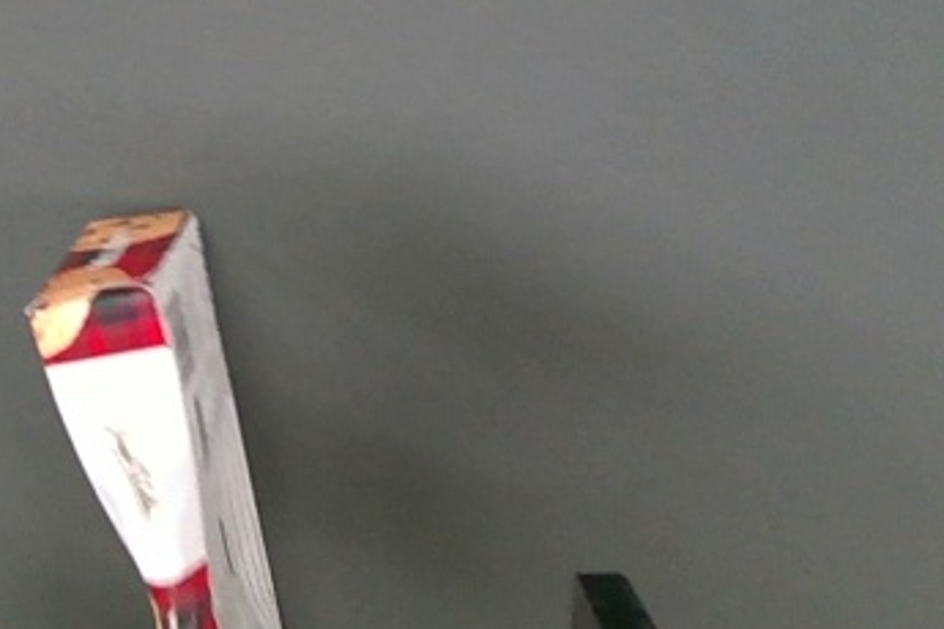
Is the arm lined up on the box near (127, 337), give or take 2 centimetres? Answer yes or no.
No

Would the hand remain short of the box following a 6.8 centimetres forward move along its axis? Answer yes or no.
Yes

